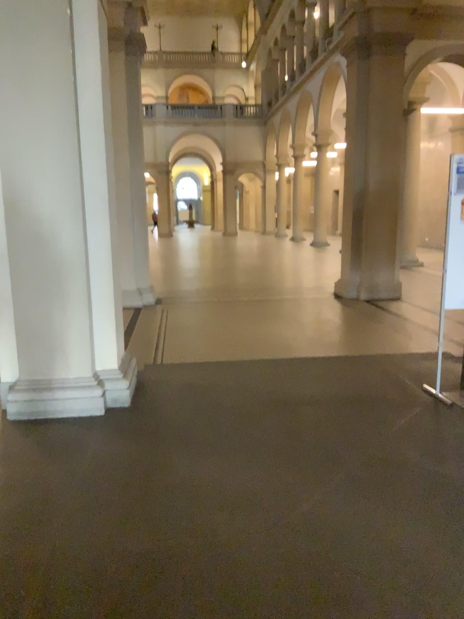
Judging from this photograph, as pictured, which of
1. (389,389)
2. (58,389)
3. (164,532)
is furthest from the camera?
(389,389)

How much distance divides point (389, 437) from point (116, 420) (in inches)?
77.5

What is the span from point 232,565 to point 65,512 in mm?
957

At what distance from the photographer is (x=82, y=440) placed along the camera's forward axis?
3.53 m

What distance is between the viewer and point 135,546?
2.40 meters

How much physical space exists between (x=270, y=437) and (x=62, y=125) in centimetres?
267

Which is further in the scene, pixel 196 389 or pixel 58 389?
pixel 196 389

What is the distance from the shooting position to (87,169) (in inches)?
152

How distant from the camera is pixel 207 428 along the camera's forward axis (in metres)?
3.70

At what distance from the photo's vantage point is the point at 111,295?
4.26 m

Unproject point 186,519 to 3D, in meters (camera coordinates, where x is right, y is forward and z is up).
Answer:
(-0.23, 2.61, -1.10)

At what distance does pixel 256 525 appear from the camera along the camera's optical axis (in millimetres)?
2559

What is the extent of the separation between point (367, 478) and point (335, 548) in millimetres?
697

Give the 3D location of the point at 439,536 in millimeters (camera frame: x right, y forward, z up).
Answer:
(991, 2441, -1110)

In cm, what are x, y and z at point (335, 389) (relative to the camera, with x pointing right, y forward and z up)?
(91, 445, -75)

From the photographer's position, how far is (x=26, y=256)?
3.82 meters

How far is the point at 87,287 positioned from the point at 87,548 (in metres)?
2.12

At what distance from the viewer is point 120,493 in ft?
9.36

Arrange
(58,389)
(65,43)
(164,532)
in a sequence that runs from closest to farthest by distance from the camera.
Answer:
(164,532)
(65,43)
(58,389)

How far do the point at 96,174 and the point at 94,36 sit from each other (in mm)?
1015

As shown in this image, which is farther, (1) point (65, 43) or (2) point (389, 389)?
(2) point (389, 389)

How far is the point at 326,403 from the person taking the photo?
4.14 m
